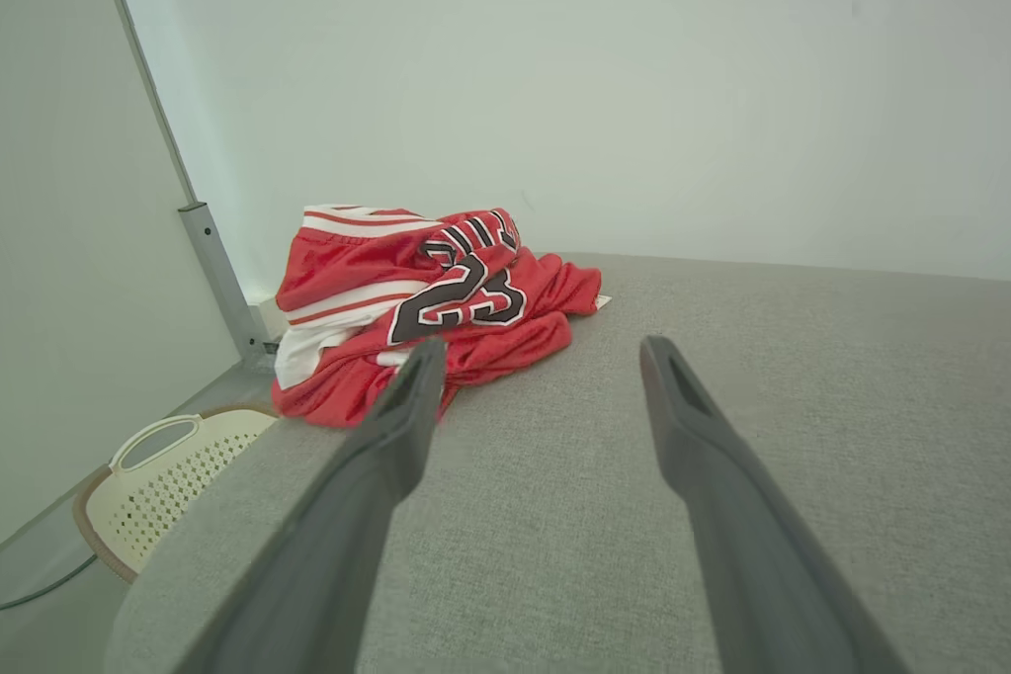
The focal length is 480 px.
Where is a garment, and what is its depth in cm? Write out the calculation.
Position in the image: (401, 277)
Edge pixels: (285, 314), (567, 320)
Size in the image = √((567 − 285)² + (320 − 314)²) = 282 px
Real size ≈ 19.1 cm
Distance = focal length × real size / size in the image = 480 × 19.1 / 282 = 32.5 cm
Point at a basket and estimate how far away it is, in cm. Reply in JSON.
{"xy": [137, 497], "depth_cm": 62.1}
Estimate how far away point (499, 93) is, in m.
0.643
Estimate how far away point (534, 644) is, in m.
0.201
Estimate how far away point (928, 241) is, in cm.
57.6
